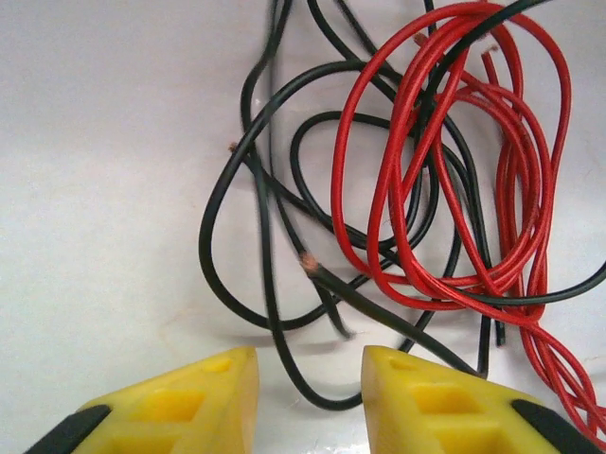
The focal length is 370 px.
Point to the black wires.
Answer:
(203, 248)

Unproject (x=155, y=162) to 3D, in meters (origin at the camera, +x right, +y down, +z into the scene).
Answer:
(-0.047, -0.020, 0.118)

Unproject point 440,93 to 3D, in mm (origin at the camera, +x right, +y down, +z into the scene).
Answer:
(46, -45, 125)

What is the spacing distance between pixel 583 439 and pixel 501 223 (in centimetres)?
10.8

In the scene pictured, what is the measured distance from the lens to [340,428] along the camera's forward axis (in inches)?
4.80

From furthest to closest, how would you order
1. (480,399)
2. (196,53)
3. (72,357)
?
(196,53), (72,357), (480,399)

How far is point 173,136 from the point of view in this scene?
12.1 centimetres

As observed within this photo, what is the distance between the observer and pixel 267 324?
11.7 centimetres

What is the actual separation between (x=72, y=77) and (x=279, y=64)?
0.068 m

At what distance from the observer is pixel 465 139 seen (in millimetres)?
153

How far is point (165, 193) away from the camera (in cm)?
11.8

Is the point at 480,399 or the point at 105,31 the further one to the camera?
the point at 105,31

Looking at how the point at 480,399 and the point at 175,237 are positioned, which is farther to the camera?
the point at 175,237

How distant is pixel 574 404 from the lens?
0.137 metres

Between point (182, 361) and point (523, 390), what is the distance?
0.420 feet

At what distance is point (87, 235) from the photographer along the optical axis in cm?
11.0

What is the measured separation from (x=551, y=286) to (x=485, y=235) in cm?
4.0

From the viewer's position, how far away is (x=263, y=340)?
0.119m
